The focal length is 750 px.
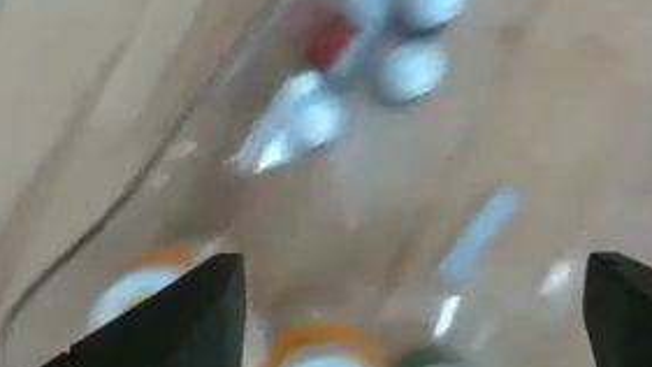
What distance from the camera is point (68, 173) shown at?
0.28 meters

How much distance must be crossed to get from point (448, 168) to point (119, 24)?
13.5cm

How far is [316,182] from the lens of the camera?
0.942 ft

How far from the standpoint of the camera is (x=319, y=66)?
277mm

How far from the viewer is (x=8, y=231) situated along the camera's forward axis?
283 millimetres

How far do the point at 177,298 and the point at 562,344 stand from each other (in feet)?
0.77

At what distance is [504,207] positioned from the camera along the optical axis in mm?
290

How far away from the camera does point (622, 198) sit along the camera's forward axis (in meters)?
0.29

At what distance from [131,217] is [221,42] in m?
0.07

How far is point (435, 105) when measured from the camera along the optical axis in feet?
0.95

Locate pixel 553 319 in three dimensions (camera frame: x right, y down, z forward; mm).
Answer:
(88, 52, 290)

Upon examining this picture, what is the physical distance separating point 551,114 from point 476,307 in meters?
0.08

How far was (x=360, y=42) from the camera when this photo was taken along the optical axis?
26.7cm

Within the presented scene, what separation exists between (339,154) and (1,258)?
130 millimetres

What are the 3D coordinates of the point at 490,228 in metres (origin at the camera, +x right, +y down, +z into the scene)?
(0.064, 0.017, 0.289)

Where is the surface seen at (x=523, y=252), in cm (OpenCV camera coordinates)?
(7.7, 2.6, 29.0)

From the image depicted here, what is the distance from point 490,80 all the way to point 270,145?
0.291 ft

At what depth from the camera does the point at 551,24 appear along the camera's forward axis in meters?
0.29
